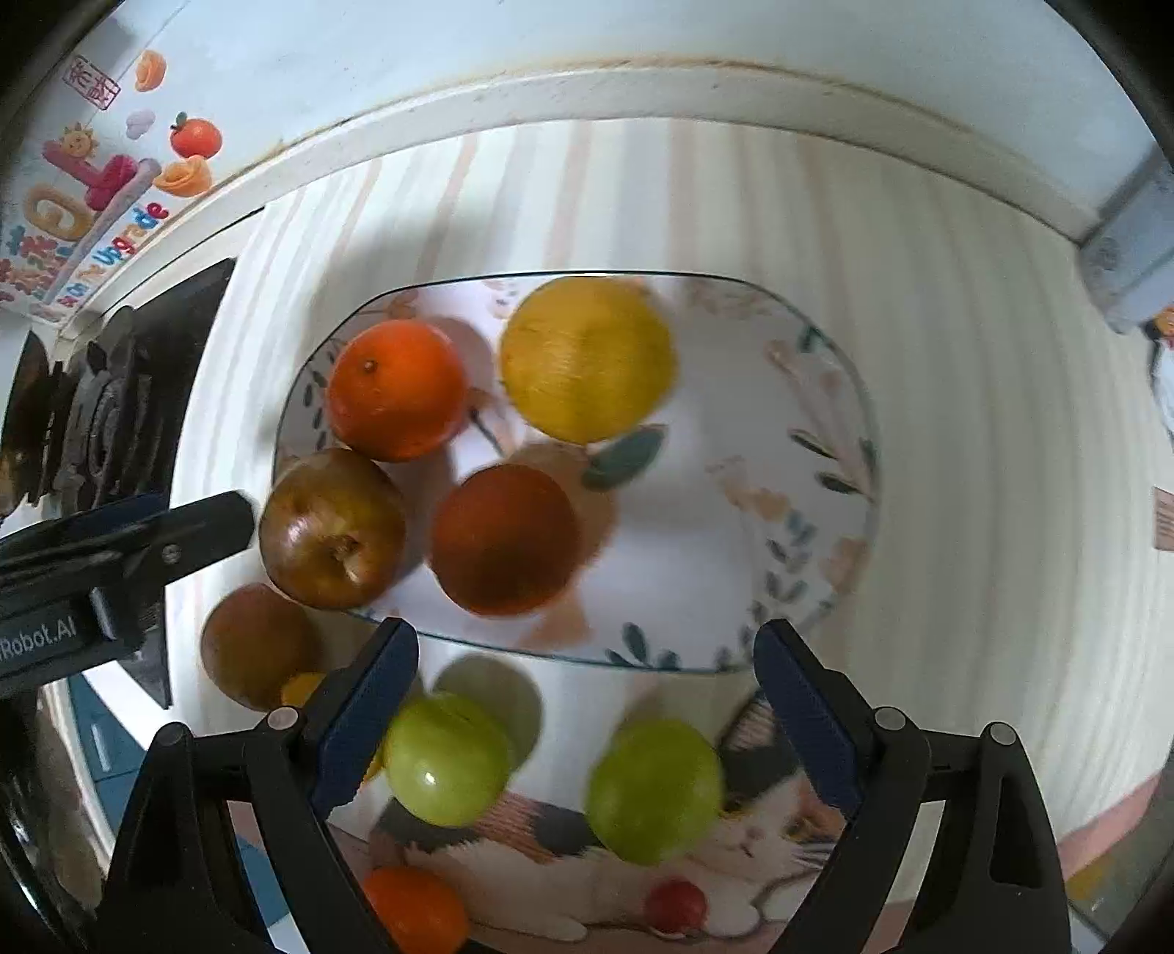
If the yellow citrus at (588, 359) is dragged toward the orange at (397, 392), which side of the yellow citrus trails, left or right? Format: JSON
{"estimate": "right"}
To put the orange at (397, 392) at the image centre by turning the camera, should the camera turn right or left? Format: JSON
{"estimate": "left"}
